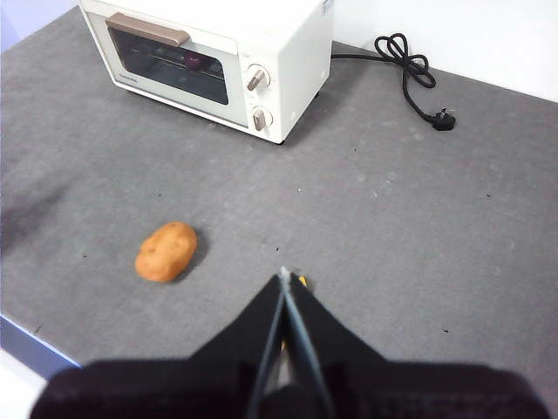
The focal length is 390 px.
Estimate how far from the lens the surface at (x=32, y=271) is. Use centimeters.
about 55.4 cm
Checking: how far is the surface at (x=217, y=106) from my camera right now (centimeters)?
about 66.4 cm
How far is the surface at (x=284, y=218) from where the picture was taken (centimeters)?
about 60.7 cm
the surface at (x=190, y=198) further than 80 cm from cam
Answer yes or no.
no
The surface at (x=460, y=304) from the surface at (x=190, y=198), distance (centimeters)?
about 42.4 cm
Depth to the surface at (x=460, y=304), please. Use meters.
about 0.528 m
